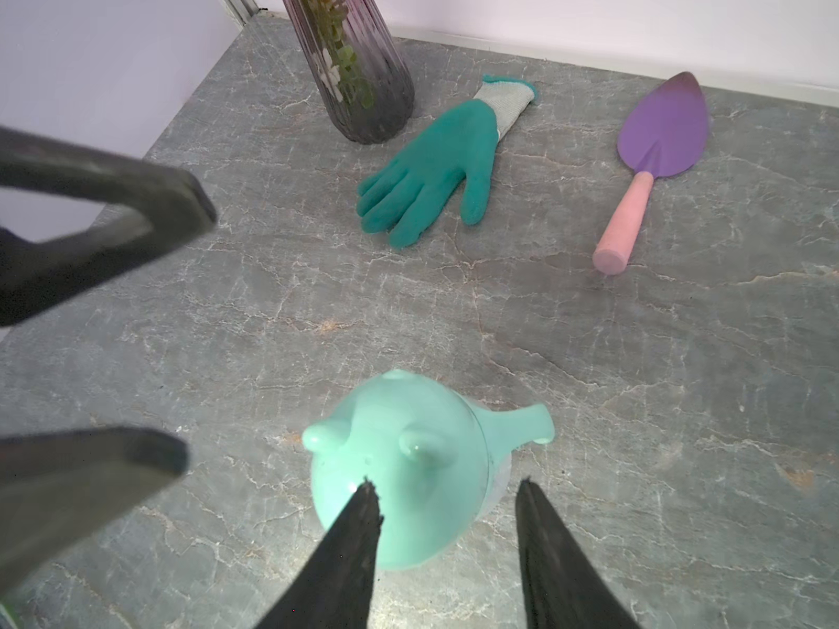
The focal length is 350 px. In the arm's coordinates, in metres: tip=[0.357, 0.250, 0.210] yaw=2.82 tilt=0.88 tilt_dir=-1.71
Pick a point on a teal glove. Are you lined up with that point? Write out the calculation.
Teal glove: pixel (405, 195)
Where the gripper would land if lowered vertically: (458, 501)
Error right in the image ≈ -0.082 m
Error up in the image ≈ 0.246 m
Image right, in the arm's axes = (cos(yaw), sin(yaw)) = (cos(2.82), sin(2.82)) = (-0.949, 0.316)
Image up, in the arm's axes = (-sin(yaw), cos(yaw)) = (-0.316, -0.949)
Move = error right × image right + error up × image up = -0.082 × (-0.949, 0.316) + 0.246 × (-0.316, -0.949) = (0.000, -0.259) m
Goal = tip + move = (0.357, 0.250) + (0.000, -0.259) = (0.357, -0.009) m
Distance to move = √(0.000² + (-0.259)²) = 0.259 m
Lined up (within 0.02 m)? 0.259 ≥ 0.02, so no
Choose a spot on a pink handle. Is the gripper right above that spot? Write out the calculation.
Pink handle: pixel (615, 245)
Where the gripper would land if lowered vertically: (458, 501)
Error right in the image ≈ 0.099 m
Error up in the image ≈ 0.158 m
Image right, in the arm's axes = (cos(yaw), sin(yaw)) = (cos(2.82), sin(2.82)) = (-0.949, 0.316)
Image up, in the arm's axes = (-sin(yaw), cos(yaw)) = (-0.316, -0.949)
Move = error right × image right + error up × image up = 0.099 × (-0.949, 0.316) + 0.158 × (-0.316, -0.949) = (-0.144, -0.119) m
Goal = tip + move = (0.357, 0.250) + (-0.144, -0.119) = (0.213, 0.131) m
Distance to move = √((-0.144)² + (-0.119)²) = 0.187 m
Lined up (within 0.02 m)? 0.187 ≥ 0.02, so no
